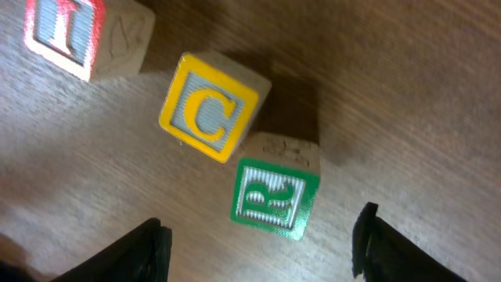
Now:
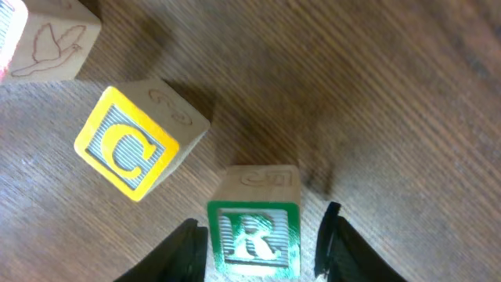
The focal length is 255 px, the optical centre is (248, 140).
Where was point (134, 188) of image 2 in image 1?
[219, 150]
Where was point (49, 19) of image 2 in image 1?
[119, 13]
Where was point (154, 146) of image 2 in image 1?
[234, 102]
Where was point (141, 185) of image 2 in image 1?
[226, 146]
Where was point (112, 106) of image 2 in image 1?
[189, 73]
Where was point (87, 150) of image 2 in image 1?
[171, 122]
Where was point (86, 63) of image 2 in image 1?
[146, 55]
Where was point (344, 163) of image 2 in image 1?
[415, 89]
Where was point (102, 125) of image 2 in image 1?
[183, 94]
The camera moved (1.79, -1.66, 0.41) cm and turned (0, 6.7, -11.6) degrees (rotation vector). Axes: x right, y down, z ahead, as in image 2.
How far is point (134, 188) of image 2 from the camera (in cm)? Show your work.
In image 1: (219, 150)
Lens distortion: small
Without the rotation = (219, 150) rotated by (0, -6.7, 11.6) degrees = (187, 141)
Disparity in x = 187 - 134 = 53 px
Pixels from centre = 187 - 248 = -61 px
Depth = (focal length · move right - pixels from centre · move ahead) / disparity = (255 · 1.79 - (-61) · 0.41) / 53 = (456.45 - (-25.01)) / 53 = 481.46 / 53 = 9.1 cm
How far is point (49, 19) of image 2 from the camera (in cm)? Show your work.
In image 1: (119, 13)
Lens distortion: small
Without the rotation = (119, 13) rotated by (0, -6.7, 11.6) degrees = (110, -23)
Disparity in x = 110 - 49 = 61 px
Pixels from centre = 110 - 248 = -138 px
Depth = (focal length · move right - pixels from centre · move ahead) / disparity = (255 · 1.79 - (-138) · 0.41) / 61 = (456.45 - (-56.58)) / 61 = 513.03 / 61 = 8.4 cm
